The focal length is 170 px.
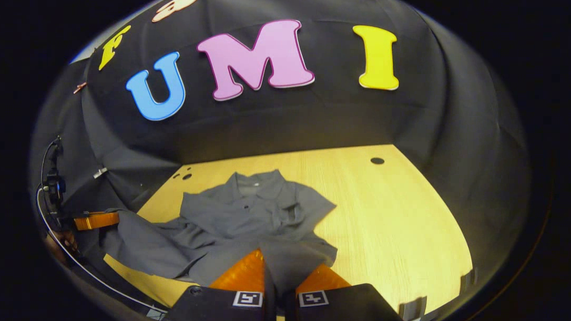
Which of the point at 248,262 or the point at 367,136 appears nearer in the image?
the point at 248,262

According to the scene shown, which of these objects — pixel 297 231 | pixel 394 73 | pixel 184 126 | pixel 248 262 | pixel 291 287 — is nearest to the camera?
pixel 291 287

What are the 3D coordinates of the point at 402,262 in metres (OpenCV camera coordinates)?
(0.238, 0.216, 0.210)

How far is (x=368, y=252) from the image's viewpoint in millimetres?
261

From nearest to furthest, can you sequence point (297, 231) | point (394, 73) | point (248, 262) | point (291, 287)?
point (291, 287) → point (248, 262) → point (297, 231) → point (394, 73)

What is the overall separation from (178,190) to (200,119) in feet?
1.182

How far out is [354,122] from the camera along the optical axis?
60.0 centimetres

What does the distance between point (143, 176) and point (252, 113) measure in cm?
70.7

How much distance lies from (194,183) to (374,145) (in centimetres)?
80.2

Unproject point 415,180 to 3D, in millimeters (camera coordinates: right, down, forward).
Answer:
(408, 60, 409)

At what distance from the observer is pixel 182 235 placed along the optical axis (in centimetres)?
32.8

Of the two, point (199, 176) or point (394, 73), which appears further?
point (199, 176)

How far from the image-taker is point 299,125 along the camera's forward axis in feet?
2.055

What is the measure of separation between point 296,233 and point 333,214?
0.112 m

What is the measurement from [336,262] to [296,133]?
20.67 inches

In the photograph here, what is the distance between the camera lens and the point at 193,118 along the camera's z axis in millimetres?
600

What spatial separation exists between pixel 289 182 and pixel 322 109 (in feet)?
1.036

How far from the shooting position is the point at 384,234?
0.290 meters

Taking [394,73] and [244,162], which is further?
[244,162]

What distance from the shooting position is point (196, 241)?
319mm

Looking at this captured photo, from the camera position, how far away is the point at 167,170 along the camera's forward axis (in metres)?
0.777

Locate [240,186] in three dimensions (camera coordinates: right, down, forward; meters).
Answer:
(-0.151, 0.099, 0.545)

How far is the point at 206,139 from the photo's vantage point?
2.229ft
